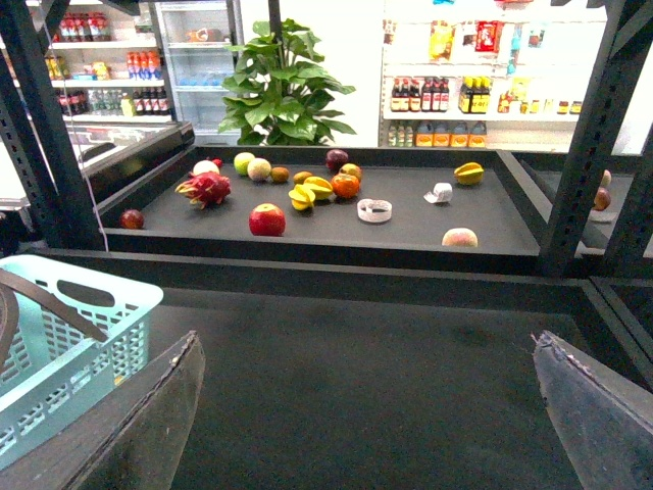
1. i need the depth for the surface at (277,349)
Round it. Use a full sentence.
Measured from the camera, the surface at (277,349) is 28 inches away.
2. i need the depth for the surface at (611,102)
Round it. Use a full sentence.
Measured from the camera, the surface at (611,102) is 24 inches away.
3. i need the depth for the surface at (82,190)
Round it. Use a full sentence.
Measured from the camera, the surface at (82,190) is 34 inches away.
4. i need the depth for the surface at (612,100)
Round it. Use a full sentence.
Measured from the camera, the surface at (612,100) is 24 inches away.
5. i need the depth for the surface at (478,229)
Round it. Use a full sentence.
Measured from the camera, the surface at (478,229) is 42 inches away.
